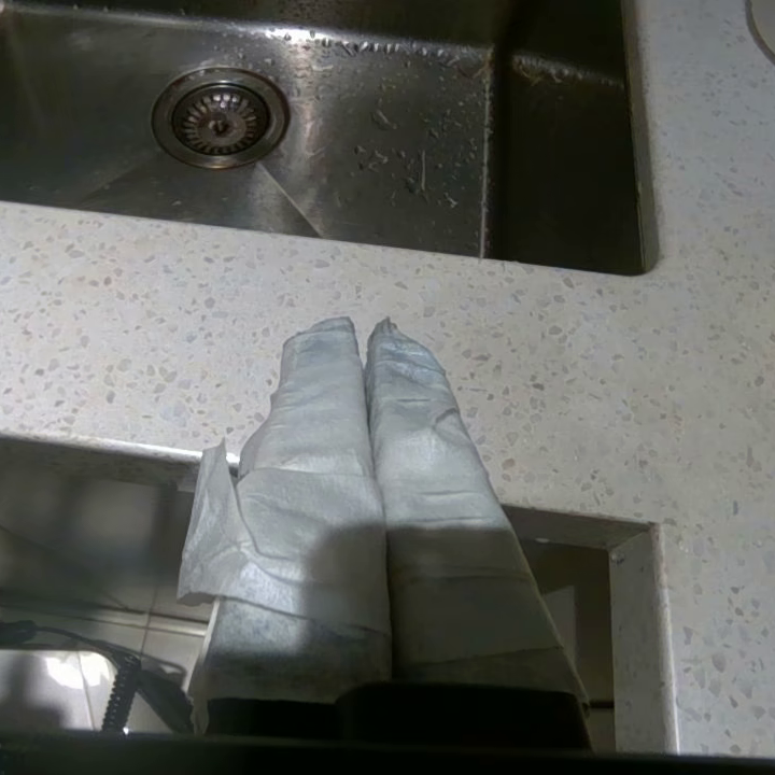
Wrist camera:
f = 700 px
In camera coordinates, the drain strainer located at (219, 120) has a depth of 64 cm.
The breadth of the drain strainer located at (219, 120) is about 12 cm.
